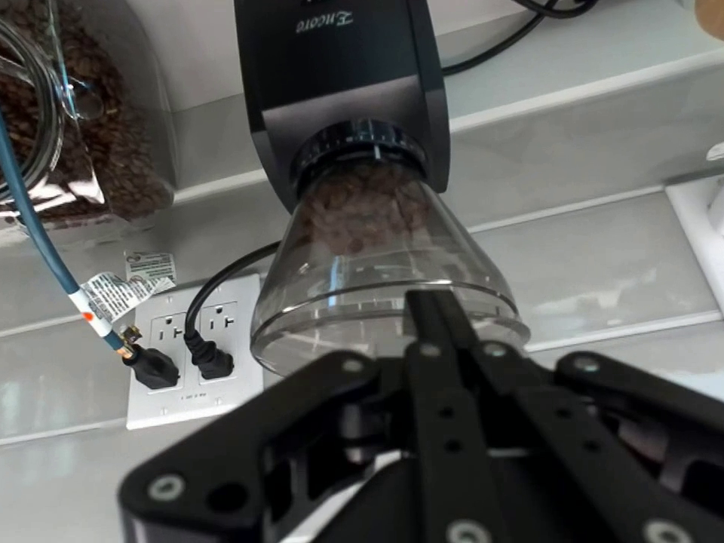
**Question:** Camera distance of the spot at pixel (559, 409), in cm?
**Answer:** 10.1 cm.

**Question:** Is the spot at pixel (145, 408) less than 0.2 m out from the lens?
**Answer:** No.

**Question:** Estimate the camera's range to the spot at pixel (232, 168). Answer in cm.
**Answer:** 51.8 cm.

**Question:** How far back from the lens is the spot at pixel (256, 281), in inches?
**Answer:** 18.3 in.

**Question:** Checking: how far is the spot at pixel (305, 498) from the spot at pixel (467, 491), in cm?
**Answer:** 4.4 cm.

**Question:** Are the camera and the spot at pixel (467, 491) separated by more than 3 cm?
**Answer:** Yes.

